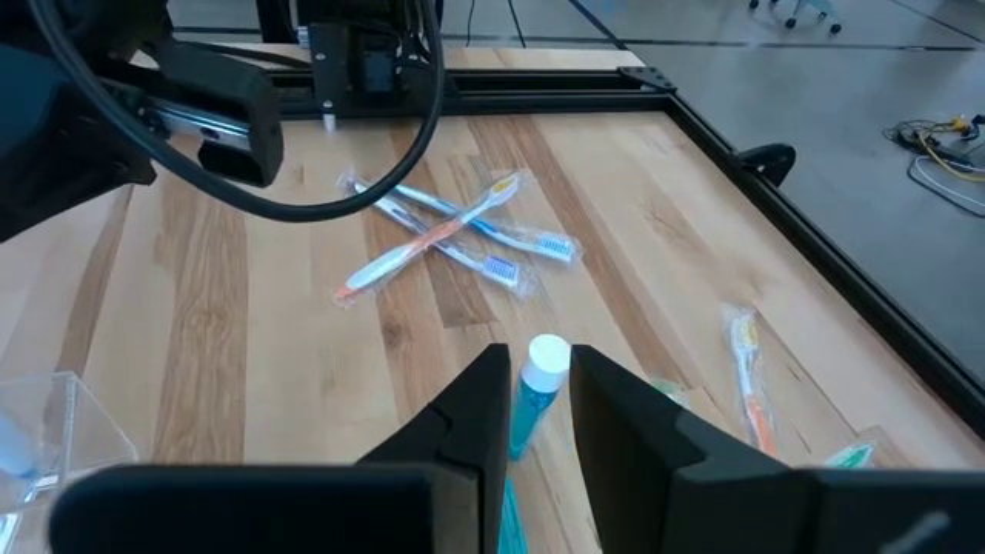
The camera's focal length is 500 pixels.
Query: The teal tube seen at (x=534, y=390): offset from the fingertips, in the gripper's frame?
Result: 1.0 centimetres right, then 8.5 centimetres down, then 12.0 centimetres forward
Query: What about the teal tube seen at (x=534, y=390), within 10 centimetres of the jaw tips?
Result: no
